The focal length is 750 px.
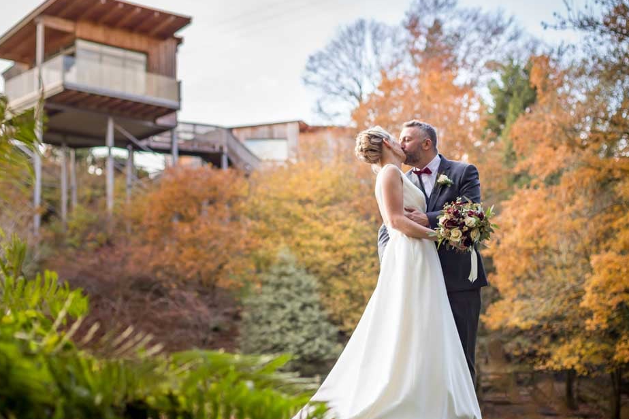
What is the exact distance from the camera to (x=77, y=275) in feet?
70.3

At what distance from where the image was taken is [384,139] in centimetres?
584

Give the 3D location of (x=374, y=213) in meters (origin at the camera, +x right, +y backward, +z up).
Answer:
(1.88, -23.89, -0.11)

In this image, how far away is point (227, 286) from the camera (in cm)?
2287

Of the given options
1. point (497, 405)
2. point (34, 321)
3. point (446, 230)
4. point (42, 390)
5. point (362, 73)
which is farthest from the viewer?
point (362, 73)

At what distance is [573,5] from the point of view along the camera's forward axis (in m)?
16.3

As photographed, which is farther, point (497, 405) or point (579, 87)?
point (497, 405)

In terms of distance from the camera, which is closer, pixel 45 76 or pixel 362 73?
pixel 45 76

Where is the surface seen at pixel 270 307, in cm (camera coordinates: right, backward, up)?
(-130, -2234, -289)

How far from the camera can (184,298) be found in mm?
21824

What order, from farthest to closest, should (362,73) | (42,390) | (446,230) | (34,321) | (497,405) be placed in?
(362,73)
(497,405)
(446,230)
(34,321)
(42,390)

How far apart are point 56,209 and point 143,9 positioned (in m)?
8.97

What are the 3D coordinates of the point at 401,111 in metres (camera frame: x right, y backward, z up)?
(2.66, -23.12, 3.00)

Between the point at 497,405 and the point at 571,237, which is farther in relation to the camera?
the point at 497,405

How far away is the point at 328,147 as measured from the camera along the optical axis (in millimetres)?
26466

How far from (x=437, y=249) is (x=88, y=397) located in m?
4.84

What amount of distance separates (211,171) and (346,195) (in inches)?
176

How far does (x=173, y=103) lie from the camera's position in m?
27.2

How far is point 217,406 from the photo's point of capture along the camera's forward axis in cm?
115

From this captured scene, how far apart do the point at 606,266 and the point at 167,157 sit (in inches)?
1030

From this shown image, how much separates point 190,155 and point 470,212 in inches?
1230

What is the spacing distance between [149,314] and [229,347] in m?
2.46

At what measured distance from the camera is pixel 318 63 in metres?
35.2
